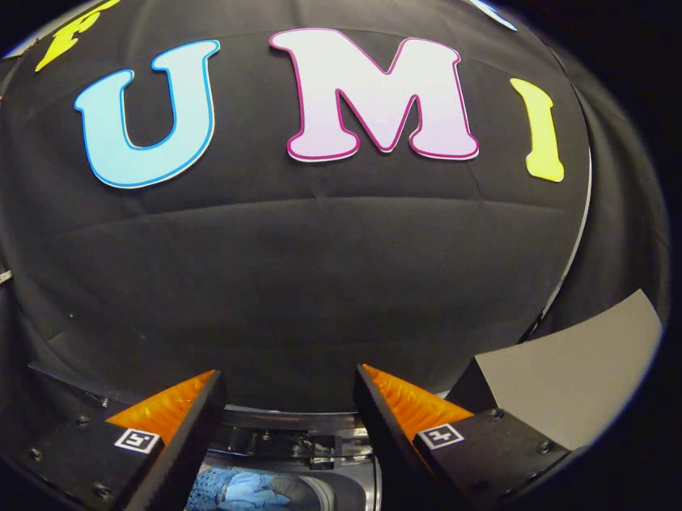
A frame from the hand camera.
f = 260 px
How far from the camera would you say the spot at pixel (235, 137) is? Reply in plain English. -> 400 millimeters or so.
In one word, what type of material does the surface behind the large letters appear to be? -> Fabric
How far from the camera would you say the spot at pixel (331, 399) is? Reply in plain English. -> About 811 millimeters from the camera.
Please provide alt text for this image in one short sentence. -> Two orange-padded gripper fingers point towards a black backdrop decorated with large colourful letters.
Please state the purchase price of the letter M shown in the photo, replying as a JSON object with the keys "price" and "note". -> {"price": null, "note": "The price cannot be determined from the photo."}
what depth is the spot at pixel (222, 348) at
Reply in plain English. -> I'd estimate 627 millimeters.
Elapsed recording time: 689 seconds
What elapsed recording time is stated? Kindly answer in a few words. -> 689 seconds
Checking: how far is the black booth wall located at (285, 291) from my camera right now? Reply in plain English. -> The depth is 564 millimeters.
